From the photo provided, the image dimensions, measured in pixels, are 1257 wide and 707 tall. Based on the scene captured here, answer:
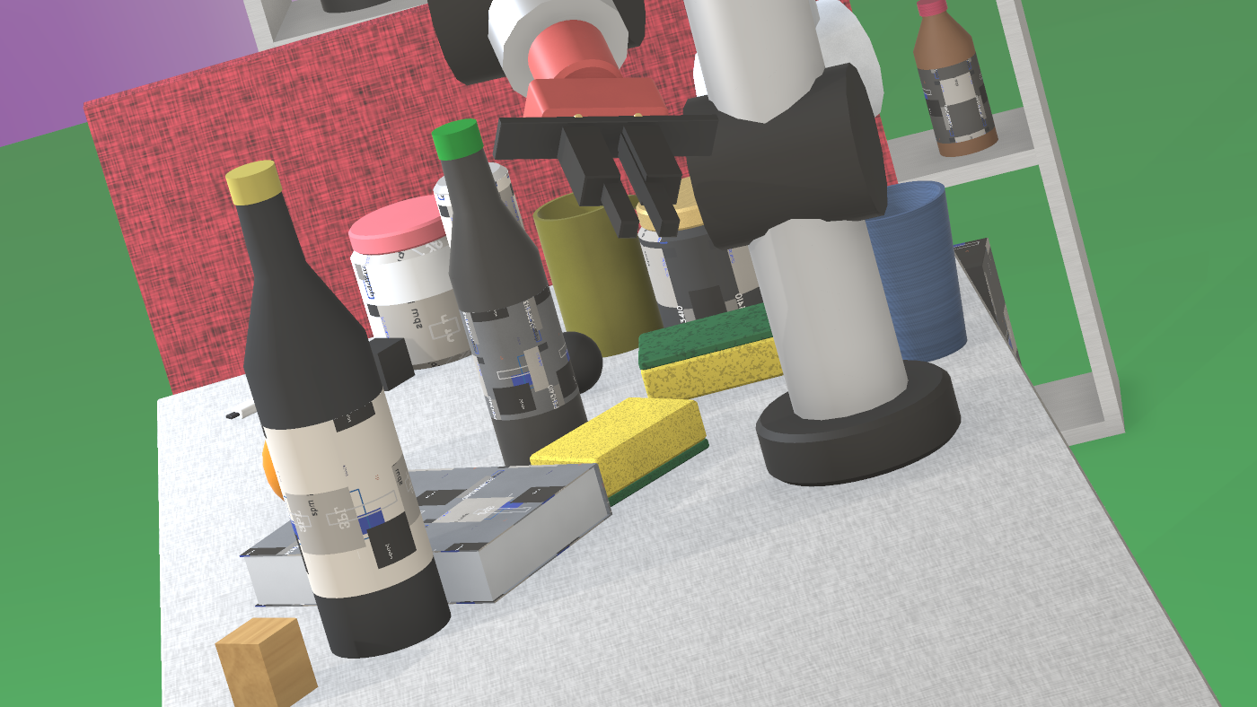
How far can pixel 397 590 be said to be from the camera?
3.152 m

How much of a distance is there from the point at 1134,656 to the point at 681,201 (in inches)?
31.93

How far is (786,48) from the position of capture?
3.180 meters

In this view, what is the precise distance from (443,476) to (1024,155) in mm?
2141

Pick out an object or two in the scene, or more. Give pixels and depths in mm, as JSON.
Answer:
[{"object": "block", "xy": [267, 663], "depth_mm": 3104}, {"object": "cup", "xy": [919, 270], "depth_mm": 3386}]

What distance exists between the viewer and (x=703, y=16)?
10.448ft

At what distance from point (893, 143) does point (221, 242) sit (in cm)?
159.0

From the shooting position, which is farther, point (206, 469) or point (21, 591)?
point (21, 591)

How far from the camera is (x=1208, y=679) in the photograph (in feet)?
15.708

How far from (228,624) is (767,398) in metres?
0.392

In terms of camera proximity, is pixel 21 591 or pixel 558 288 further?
pixel 21 591

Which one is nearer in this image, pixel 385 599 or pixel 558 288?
pixel 385 599

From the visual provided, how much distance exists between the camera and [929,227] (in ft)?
11.092

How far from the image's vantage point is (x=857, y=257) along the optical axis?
3.219 m

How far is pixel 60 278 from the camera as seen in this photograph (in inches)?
286.13

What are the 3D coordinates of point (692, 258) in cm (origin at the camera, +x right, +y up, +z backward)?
(4.3, 6.4, -355.1)

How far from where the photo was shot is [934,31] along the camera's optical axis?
5.411 m

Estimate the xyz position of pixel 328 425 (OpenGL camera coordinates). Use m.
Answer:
(-0.177, -0.043, -3.118)
